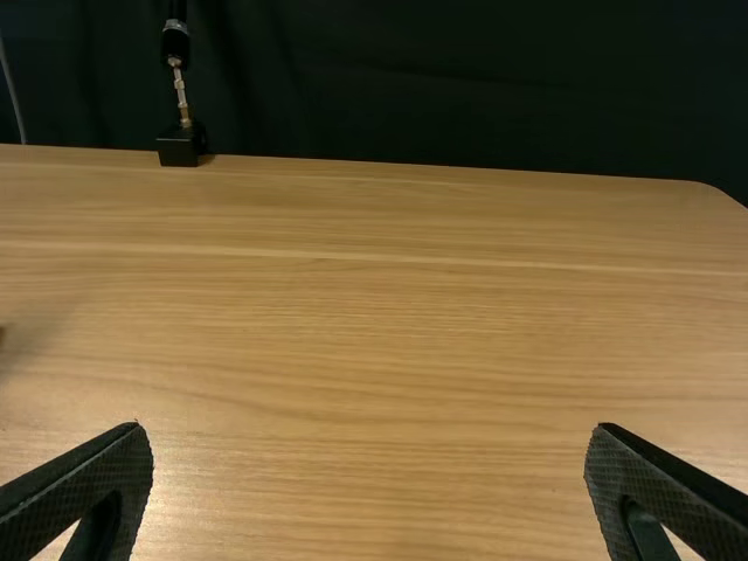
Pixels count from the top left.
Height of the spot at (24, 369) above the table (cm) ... 0.0
